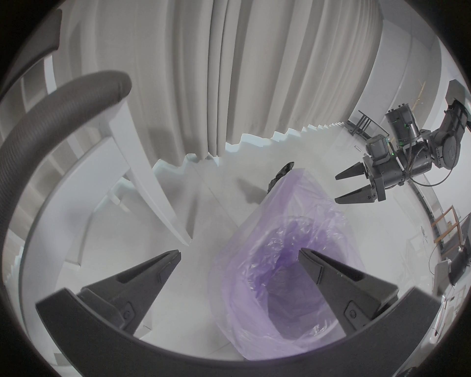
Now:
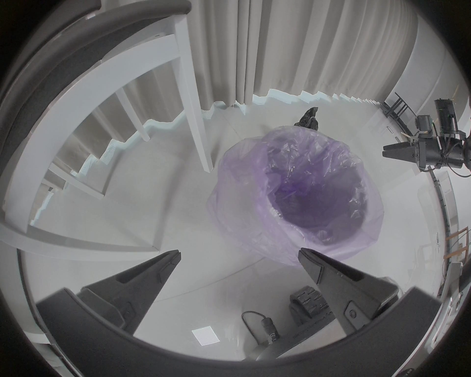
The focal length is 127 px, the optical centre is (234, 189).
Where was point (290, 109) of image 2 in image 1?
[263, 154]
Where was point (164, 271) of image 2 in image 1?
on the gripper
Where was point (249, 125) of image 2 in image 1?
[224, 180]
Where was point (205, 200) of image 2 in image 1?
[189, 278]
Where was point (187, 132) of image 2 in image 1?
hidden
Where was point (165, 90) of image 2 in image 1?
hidden
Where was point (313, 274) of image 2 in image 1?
on the gripper
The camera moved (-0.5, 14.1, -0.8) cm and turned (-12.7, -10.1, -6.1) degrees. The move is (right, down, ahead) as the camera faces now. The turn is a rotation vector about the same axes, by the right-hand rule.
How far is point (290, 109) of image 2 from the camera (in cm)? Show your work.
Same point in image 1: (263, 154)
Lens distortion: too large to triangulate
Depth by eye: about 64.9 cm
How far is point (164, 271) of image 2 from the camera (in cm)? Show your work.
Same point in image 1: it moves with the camera, so can't triangulate
Depth by eye: about 7.0 cm
